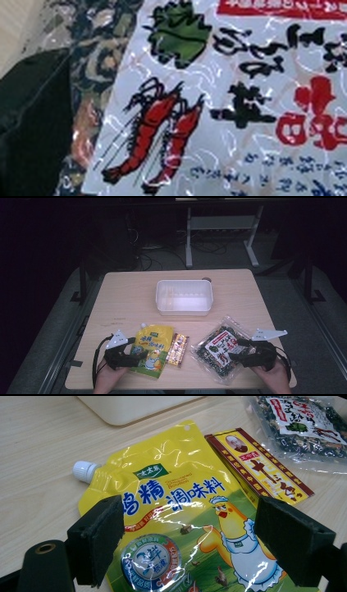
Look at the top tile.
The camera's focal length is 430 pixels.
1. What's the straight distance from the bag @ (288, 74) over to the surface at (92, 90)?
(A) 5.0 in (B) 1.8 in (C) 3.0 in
(C)
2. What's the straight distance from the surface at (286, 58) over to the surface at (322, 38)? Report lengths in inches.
0.6 in
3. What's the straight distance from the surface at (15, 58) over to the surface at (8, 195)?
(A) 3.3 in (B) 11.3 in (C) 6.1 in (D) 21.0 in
(C)
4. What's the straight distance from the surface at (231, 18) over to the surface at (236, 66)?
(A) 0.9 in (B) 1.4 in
(A)
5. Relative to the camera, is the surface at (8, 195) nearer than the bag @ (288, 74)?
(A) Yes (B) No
(A)
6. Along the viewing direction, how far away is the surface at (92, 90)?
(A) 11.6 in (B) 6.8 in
(B)
